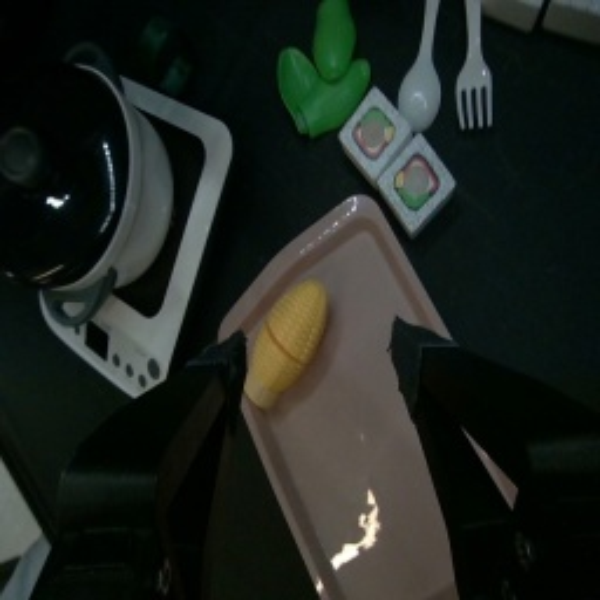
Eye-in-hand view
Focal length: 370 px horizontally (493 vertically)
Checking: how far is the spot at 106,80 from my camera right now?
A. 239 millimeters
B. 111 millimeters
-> A
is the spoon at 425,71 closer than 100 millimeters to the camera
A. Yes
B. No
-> B
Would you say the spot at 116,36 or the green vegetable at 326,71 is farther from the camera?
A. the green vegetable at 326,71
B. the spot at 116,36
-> B
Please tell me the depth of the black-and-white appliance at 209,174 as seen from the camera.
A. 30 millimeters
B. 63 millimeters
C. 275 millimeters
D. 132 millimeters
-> C
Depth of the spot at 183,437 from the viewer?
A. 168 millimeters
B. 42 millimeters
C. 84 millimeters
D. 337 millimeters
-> C
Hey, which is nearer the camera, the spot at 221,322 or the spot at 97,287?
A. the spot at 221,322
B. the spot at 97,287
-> B
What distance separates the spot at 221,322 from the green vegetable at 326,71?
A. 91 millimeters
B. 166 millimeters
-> B
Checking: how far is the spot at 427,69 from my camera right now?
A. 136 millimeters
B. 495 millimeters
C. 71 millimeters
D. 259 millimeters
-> D
